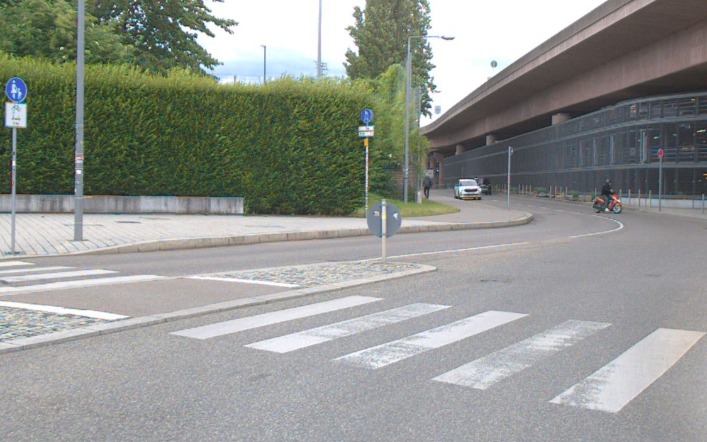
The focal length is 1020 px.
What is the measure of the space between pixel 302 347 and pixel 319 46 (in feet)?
178

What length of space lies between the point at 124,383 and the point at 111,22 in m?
24.0

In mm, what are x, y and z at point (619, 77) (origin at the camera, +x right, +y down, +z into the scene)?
(19117, -9815, 73910)

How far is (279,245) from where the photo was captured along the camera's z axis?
2162cm

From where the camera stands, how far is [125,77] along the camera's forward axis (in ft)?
94.4

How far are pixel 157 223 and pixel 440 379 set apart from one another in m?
18.4

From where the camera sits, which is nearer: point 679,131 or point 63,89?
point 63,89

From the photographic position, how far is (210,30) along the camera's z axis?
3541 centimetres

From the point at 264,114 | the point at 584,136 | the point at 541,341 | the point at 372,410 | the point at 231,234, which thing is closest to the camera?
the point at 372,410

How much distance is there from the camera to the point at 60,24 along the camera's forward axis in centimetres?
2914

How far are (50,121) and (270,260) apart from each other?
495 inches

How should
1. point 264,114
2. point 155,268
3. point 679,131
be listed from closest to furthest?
1. point 155,268
2. point 264,114
3. point 679,131

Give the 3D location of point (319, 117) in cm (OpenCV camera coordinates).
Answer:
(-107, -304, 3118)

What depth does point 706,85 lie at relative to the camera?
69978mm

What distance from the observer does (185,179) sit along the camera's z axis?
96.9ft

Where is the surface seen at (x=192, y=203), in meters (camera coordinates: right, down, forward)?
(-4.71, -0.48, 29.43)

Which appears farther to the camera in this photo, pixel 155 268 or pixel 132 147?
pixel 132 147

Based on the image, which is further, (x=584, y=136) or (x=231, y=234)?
(x=584, y=136)

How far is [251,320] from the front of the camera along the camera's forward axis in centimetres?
1073

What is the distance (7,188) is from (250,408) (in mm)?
22575

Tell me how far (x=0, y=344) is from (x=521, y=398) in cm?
446

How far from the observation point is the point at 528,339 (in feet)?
32.7

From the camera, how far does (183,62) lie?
1302 inches
